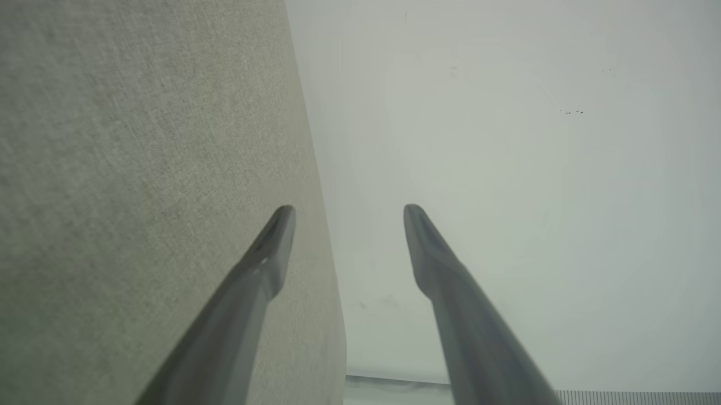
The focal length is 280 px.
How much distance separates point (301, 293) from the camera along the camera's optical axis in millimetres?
323

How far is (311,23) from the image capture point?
1.750ft

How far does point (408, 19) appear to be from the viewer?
20.18 inches

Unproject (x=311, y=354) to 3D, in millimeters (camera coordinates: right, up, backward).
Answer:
(-60, -207, -349)

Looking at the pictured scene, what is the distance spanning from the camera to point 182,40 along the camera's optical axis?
0.155 meters

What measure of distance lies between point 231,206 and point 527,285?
3.053 feet

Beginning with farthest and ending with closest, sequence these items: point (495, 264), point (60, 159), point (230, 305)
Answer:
1. point (495, 264)
2. point (60, 159)
3. point (230, 305)

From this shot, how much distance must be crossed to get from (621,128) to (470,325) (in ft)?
2.509

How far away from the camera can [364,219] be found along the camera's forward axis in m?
0.767

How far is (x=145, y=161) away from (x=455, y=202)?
0.680m

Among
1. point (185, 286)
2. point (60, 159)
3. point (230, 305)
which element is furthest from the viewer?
point (185, 286)

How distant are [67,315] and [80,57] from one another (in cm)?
10.3

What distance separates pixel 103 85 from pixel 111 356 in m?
0.121

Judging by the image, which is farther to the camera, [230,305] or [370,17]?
[370,17]

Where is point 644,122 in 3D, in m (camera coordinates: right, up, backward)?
(0.614, 0.152, -0.555)

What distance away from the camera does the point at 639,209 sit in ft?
2.172

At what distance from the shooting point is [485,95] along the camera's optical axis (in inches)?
22.40

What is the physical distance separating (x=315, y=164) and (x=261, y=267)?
0.320 meters

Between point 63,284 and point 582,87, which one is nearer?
point 63,284

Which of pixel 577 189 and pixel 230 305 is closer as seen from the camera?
pixel 230 305

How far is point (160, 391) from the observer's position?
4.9 cm

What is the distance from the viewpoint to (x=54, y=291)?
98 millimetres

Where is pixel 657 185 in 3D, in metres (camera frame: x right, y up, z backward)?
(0.722, 0.019, -0.623)
